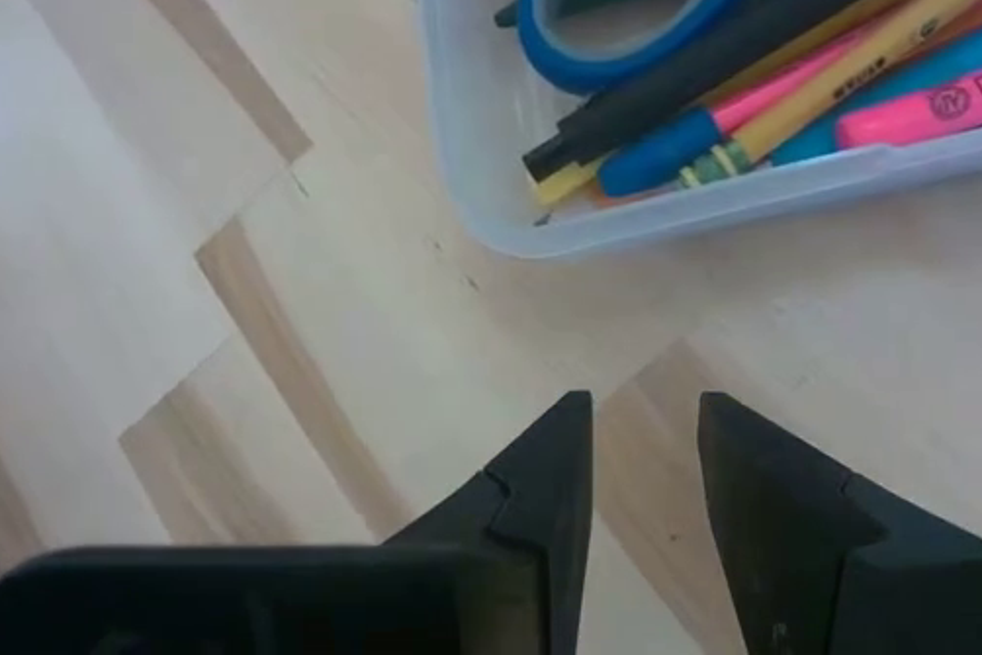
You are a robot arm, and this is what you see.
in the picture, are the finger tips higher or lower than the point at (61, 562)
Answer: Higher
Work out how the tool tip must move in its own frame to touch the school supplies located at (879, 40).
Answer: 4.4 centimetres right; 6.1 centimetres up; 3.1 centimetres forward
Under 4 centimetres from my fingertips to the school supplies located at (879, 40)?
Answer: Nope
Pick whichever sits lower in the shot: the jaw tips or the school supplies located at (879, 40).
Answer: The jaw tips
